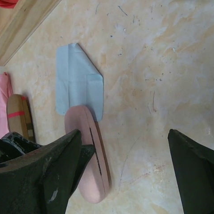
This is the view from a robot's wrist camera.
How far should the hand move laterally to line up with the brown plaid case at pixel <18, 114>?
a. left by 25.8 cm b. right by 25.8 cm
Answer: a
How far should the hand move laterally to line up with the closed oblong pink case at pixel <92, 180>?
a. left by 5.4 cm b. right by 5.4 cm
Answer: a
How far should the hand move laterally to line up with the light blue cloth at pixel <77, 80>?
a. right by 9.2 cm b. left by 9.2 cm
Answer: b
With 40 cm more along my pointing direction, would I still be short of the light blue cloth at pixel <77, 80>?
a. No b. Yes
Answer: a
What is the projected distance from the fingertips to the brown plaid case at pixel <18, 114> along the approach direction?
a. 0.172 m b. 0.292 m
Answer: a
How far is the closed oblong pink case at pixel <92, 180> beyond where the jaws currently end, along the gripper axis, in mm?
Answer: 5 mm
